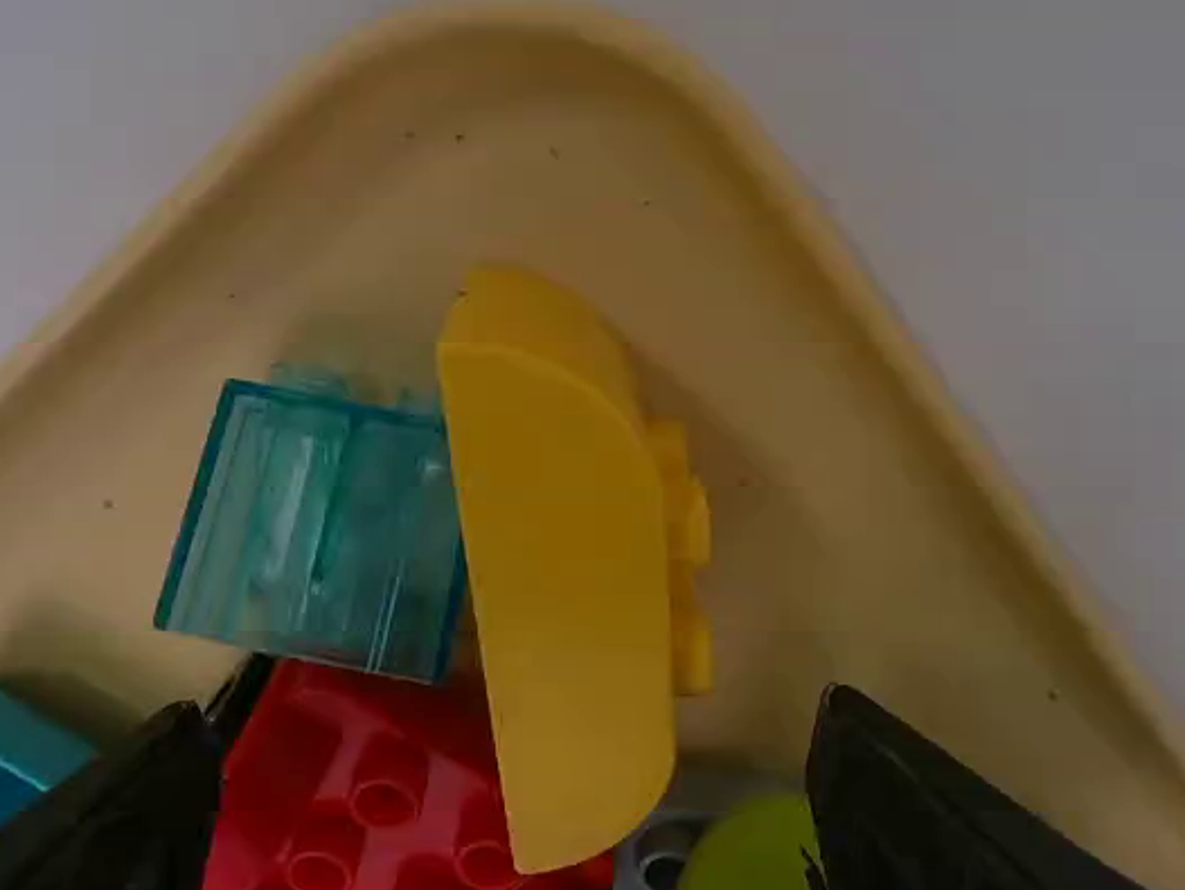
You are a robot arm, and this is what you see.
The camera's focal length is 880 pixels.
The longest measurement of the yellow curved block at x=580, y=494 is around 0.06 metres.
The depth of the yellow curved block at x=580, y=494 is 0.09 metres.
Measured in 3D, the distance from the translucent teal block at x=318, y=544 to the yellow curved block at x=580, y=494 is 0.03 metres.
